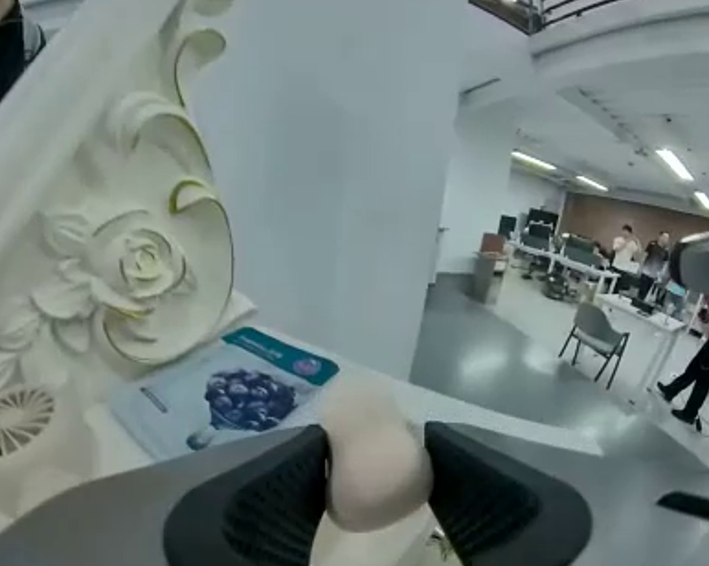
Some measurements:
Need depth of the point at 280,375 from the camera. Give it in mm. 212 millimeters
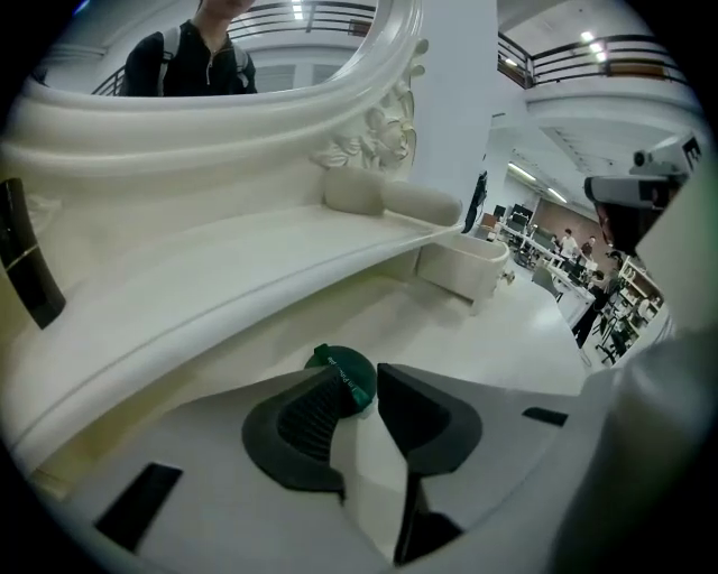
Need depth of the point at 361,342 from the camera. Give it in mm. 150 millimeters
